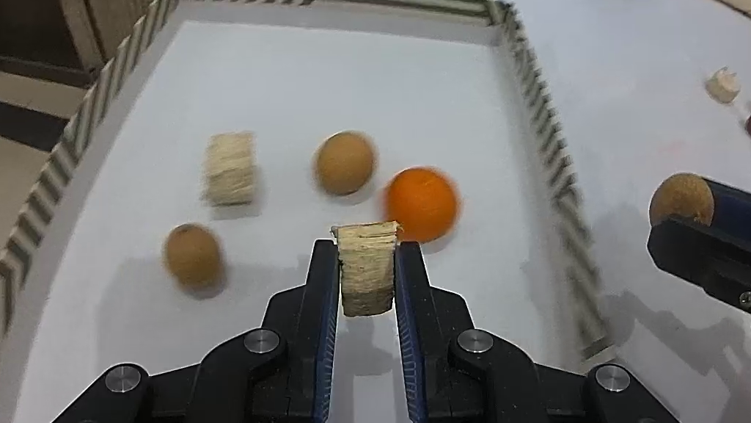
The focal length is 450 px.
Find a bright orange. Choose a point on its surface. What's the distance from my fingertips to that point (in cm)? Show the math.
Where the fingertips would meet: pixel (362, 267), depth ≈ 13.1 cm
Bright orange: pixel (421, 204), depth ≈ 18.1 cm
Forward = object depth - fingertip depth = 18.1 - 13.1 = 5.0 cm
Right of the fingertips ≈ 2.4 cm
Down from the fingertips ≈ -1.2 cm
Total distance = √(forward² + right² + down²) = √(5.0² + 2.4² + (-1.2)²) = 5.7 cm
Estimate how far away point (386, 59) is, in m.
0.276
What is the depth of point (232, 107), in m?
0.239
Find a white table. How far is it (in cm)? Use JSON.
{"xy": [648, 81], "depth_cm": 29.7}
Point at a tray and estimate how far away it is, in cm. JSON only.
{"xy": [546, 125], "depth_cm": 20.9}
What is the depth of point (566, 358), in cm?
16.0
